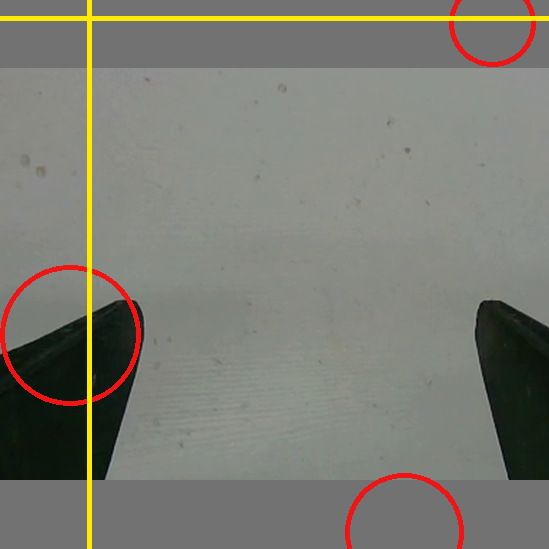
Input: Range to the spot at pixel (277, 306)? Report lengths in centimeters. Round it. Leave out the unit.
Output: 36
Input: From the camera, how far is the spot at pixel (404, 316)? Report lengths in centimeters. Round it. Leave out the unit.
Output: 38
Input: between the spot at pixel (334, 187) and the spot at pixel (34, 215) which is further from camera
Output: spot at pixel (334, 187)
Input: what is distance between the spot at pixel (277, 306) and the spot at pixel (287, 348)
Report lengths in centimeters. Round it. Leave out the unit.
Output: 3
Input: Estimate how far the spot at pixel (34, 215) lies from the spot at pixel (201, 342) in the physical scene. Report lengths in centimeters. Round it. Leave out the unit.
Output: 12
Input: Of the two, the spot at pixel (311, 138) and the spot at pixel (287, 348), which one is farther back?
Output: spot at pixel (311, 138)
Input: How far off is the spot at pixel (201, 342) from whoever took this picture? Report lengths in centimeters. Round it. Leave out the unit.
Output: 34
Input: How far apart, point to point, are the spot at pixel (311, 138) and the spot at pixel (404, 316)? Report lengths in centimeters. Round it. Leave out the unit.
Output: 15
